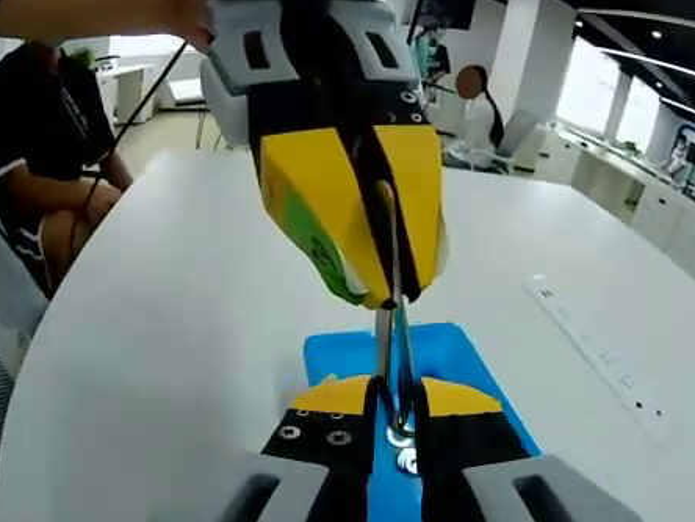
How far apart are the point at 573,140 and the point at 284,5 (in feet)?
11.02

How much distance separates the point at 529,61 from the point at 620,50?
218.3 centimetres

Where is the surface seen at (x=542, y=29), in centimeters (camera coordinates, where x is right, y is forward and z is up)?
(227.7, 275.4, 280.5)

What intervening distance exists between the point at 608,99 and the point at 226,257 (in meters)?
5.99

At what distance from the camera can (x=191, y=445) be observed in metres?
0.19

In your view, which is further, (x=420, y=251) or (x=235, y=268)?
(x=235, y=268)

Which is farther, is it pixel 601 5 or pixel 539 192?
pixel 601 5

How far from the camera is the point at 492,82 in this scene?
12.000 feet

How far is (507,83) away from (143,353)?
176.02 inches

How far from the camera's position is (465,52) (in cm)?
357.8

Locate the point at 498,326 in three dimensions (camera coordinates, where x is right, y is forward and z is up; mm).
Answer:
(160, 326, -74)

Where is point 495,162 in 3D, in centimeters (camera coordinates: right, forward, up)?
(92.2, 186.4, 61.6)

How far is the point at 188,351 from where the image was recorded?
0.25m

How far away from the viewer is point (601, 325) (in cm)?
33.5

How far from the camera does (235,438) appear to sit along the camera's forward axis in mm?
200

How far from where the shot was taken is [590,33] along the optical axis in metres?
3.06

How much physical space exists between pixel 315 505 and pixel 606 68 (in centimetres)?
607.1

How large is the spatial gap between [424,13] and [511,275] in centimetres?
174.6

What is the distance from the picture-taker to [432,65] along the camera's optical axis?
161.3cm

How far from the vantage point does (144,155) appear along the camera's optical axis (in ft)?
7.87

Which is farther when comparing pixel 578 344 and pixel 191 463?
pixel 578 344

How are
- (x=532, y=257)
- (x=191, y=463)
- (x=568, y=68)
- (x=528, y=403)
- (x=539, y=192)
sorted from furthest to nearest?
(x=568, y=68) → (x=539, y=192) → (x=532, y=257) → (x=528, y=403) → (x=191, y=463)

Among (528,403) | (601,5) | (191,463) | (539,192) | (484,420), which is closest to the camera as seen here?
(484,420)
